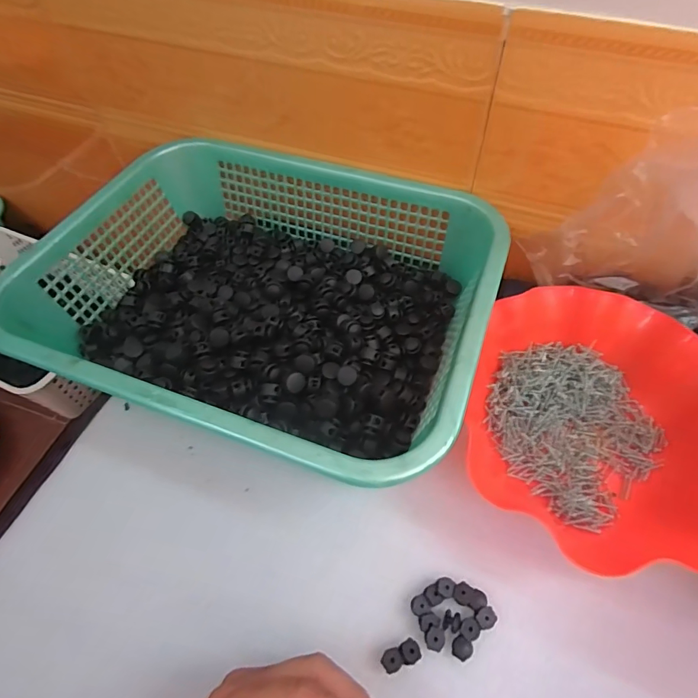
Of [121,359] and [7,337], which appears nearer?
[7,337]

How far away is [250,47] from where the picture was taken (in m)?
0.400

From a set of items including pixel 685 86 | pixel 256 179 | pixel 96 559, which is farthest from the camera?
pixel 256 179

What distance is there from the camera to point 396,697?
0.972 ft

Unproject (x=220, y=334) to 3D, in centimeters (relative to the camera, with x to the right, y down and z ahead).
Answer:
(-10.7, -1.3, 38.0)

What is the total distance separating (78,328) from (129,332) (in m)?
0.057

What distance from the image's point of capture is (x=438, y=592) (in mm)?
318

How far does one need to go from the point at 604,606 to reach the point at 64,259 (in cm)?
52.7

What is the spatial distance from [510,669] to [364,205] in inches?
16.20

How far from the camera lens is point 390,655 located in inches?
11.84

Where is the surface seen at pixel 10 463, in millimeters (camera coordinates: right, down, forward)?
(-460, 155, 638)

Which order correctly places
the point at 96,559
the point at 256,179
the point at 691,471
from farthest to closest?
the point at 256,179 > the point at 96,559 > the point at 691,471

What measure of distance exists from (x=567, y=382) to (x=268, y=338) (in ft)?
0.874

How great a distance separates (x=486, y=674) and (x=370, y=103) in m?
0.455

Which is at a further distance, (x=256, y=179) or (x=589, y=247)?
(x=256, y=179)

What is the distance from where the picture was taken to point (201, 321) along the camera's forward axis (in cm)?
39.5

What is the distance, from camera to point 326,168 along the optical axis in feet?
1.503

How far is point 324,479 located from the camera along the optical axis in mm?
383

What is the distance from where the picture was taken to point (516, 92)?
34.2cm

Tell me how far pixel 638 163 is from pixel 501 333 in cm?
16.6

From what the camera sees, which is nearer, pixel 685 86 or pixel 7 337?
pixel 685 86

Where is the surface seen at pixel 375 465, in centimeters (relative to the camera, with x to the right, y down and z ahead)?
(1.7, 7.1, 27.5)

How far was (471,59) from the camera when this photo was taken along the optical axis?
1.096 ft
